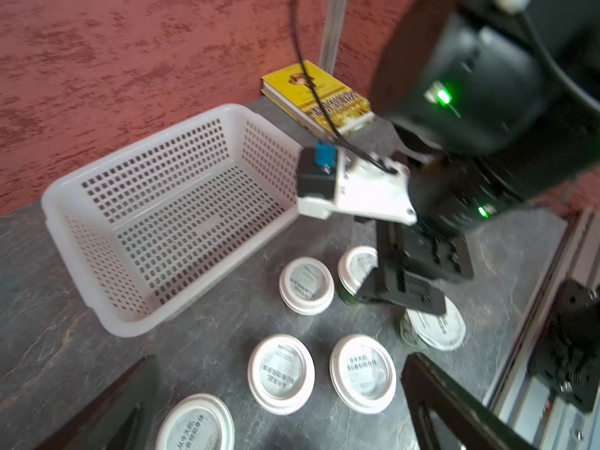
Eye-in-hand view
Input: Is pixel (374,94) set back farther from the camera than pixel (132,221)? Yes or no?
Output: No.
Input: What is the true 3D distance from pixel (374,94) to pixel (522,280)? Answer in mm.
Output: 497 mm.
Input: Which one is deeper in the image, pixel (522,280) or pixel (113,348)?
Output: Pixel (522,280).
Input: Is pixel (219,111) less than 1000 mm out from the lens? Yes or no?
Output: Yes.
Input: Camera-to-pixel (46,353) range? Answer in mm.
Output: 310 mm.
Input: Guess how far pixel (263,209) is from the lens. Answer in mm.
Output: 475 mm.
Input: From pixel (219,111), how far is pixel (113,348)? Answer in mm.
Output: 395 mm.
